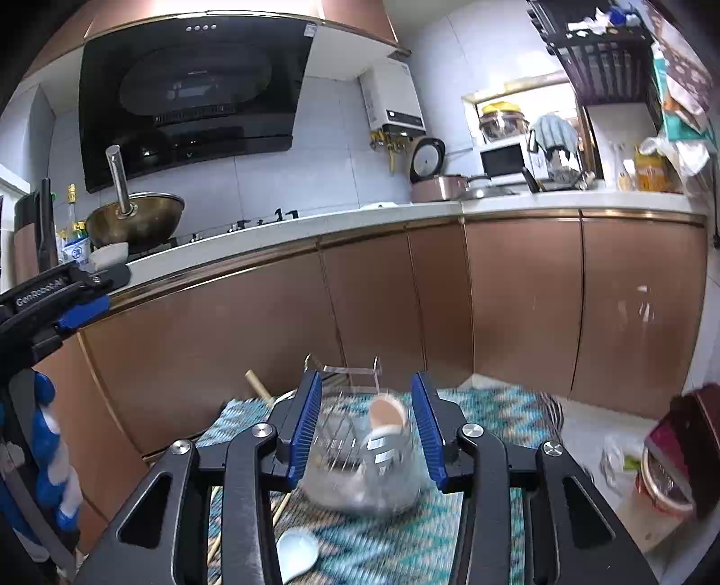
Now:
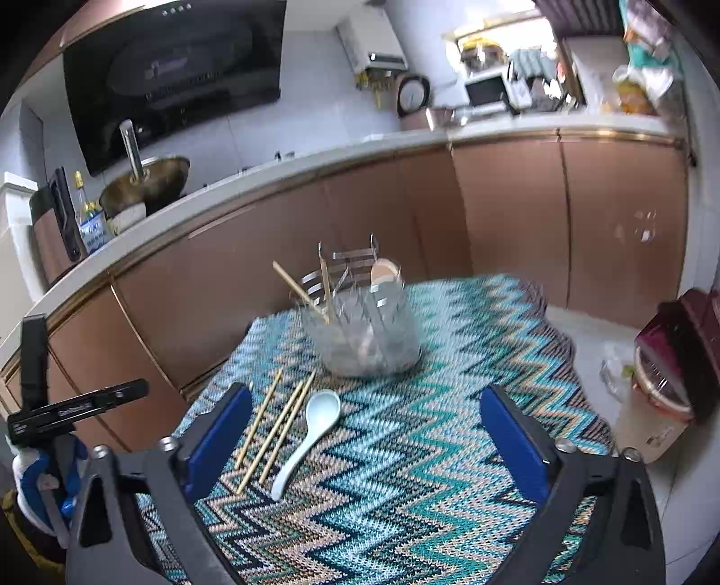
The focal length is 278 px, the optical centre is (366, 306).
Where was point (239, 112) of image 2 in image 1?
[247, 155]
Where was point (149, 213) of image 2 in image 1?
[131, 253]
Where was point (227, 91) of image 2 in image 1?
[240, 129]
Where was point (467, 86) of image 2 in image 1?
[482, 153]
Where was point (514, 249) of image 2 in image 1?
[520, 336]
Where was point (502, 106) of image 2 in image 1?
[519, 178]
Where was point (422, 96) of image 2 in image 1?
[436, 161]
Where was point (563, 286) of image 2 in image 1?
[567, 376]
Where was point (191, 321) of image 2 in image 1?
[159, 389]
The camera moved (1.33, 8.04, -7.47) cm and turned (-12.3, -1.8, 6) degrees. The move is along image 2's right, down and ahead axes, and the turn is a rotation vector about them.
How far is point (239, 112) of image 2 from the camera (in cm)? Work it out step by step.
Same point in image 1: (247, 155)
Lens distortion: too large to triangulate
Estimated depth ≈ 91.2 cm
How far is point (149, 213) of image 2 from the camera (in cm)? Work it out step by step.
Same point in image 1: (131, 253)
Lens distortion: too large to triangulate
Estimated depth ≈ 59.5 cm
